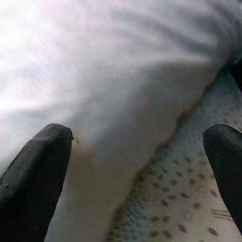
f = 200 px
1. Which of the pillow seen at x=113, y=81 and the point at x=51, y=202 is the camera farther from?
The pillow seen at x=113, y=81.
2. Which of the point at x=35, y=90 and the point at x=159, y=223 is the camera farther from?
The point at x=159, y=223.
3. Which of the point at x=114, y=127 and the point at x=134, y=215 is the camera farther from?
The point at x=134, y=215.
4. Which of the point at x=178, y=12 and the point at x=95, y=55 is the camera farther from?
The point at x=178, y=12.
